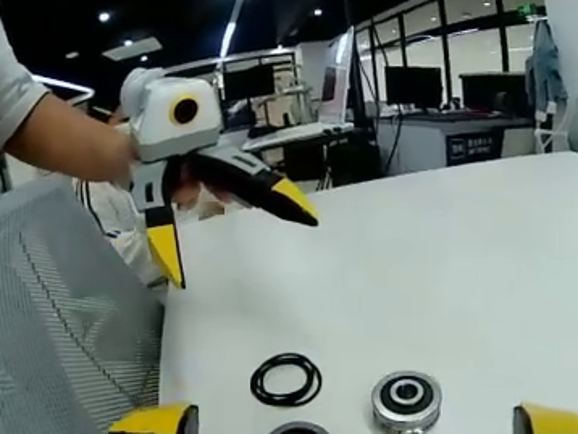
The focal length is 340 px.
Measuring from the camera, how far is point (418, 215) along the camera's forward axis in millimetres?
488

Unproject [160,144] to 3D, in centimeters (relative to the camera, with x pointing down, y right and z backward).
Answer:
(-6.3, -11.1, -27.6)

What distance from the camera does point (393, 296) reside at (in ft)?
0.998

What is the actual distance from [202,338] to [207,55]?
5.333 meters

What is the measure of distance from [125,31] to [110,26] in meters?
0.272

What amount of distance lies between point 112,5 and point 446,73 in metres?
4.043

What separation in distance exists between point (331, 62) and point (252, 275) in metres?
0.768

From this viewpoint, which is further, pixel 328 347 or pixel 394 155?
pixel 394 155

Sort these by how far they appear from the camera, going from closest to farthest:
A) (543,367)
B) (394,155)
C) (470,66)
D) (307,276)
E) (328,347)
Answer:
(543,367) < (328,347) < (307,276) < (394,155) < (470,66)

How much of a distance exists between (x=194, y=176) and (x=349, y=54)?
60.2 cm

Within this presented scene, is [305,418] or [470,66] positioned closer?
[305,418]

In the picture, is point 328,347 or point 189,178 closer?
point 328,347

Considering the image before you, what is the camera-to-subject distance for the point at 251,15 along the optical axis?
155.90 inches

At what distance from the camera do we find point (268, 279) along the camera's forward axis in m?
0.380

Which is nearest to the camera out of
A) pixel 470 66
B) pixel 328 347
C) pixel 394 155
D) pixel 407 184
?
pixel 328 347

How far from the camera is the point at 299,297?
1.094ft

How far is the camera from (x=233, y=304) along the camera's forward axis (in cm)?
34.3

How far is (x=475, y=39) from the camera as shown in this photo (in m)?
3.057

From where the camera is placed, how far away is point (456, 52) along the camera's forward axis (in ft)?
11.126

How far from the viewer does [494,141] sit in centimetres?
194.2

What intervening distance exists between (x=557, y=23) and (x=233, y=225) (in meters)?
2.490

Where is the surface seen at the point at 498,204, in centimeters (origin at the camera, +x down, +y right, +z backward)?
(-2.8, 33.6, -48.1)

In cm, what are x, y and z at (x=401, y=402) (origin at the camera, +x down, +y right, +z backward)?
(10.6, 6.2, -16.7)
